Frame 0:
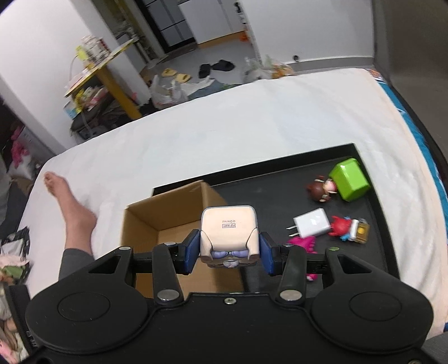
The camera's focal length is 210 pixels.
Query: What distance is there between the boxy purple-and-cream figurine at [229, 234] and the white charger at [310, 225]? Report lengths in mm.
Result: 201mm.
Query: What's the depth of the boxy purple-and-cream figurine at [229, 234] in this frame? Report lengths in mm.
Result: 132mm.
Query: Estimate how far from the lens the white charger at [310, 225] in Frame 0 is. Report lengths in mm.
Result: 291mm.
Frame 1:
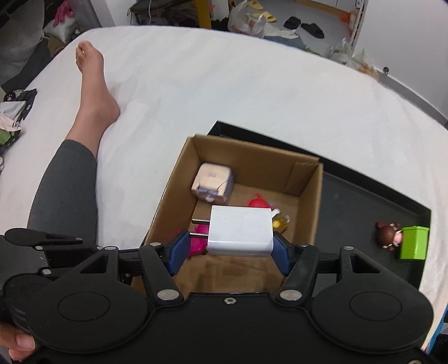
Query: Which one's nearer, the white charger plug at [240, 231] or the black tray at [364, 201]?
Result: The white charger plug.
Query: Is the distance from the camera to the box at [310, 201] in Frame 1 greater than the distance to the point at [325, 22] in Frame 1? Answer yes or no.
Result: No.
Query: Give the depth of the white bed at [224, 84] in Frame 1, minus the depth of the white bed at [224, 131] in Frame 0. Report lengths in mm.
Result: -84mm.
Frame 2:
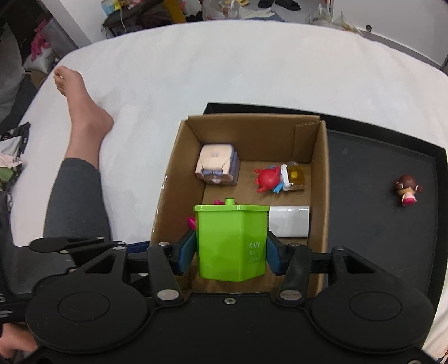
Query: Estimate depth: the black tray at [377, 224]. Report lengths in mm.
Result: 232mm.
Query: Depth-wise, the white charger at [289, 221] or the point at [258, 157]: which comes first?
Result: The white charger at [289, 221].
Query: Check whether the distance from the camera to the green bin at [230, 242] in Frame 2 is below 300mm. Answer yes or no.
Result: Yes.
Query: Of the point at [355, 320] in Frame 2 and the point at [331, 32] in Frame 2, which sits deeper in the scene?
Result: The point at [331, 32] in Frame 2.
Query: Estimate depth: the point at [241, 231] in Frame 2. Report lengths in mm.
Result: 117mm.
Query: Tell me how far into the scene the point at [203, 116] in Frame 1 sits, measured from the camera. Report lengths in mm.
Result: 392mm.
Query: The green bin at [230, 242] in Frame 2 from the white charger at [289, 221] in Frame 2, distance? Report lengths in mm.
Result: 133mm.
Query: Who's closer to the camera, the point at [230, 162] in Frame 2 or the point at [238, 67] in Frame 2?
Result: The point at [230, 162] in Frame 2.
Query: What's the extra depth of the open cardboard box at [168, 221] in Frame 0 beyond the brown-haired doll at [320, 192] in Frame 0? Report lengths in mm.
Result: 60mm.
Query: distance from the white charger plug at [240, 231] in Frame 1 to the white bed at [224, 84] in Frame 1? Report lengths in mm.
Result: 395mm.
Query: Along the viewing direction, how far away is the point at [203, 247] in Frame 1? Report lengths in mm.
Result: 250mm.
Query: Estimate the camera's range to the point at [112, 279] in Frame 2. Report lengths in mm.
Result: 61mm.
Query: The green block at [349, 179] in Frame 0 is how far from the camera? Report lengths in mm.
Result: 279mm.
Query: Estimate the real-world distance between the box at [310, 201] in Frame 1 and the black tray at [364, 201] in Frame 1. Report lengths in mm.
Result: 148mm.
